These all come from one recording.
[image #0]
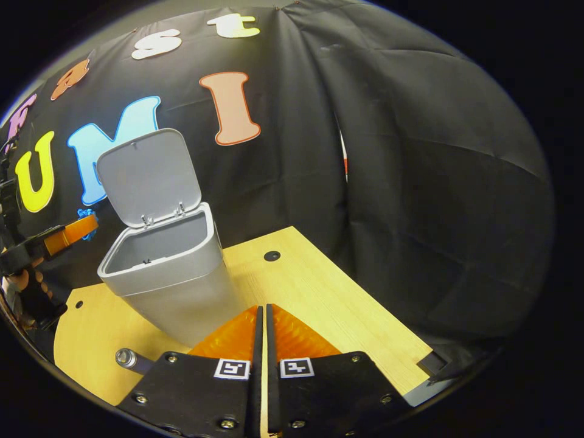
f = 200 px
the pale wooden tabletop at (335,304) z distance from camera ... 410 millimeters
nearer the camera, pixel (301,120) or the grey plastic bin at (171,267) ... the grey plastic bin at (171,267)
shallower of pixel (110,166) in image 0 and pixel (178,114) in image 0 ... pixel (110,166) in image 0
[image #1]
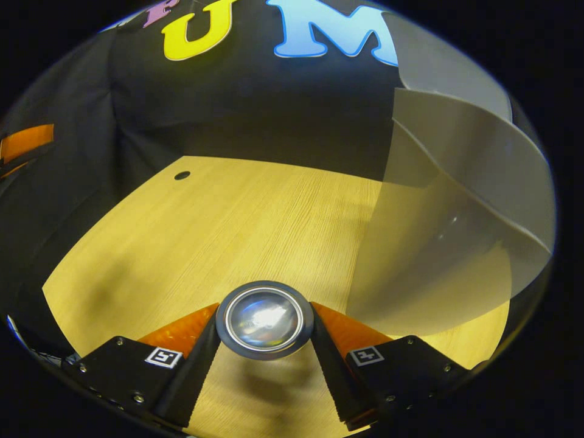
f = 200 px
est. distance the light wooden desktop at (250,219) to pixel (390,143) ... 412 millimeters
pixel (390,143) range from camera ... 425 millimeters
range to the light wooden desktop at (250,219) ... 405 millimeters
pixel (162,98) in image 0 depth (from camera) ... 393 millimeters
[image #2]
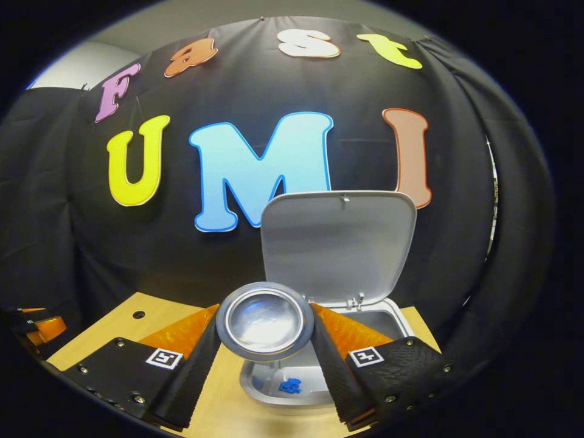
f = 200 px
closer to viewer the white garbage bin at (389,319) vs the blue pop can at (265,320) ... the blue pop can
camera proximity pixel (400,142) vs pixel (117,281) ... pixel (400,142)
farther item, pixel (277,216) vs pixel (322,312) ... pixel (277,216)
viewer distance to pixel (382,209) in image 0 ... 607 millimeters
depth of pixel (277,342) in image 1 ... 94 millimeters
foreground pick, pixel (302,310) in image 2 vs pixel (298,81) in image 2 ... pixel (302,310) in image 2
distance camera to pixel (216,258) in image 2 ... 515 millimeters
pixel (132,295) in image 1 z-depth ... 236 millimeters
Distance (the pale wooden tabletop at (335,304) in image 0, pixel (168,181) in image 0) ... 476 millimeters
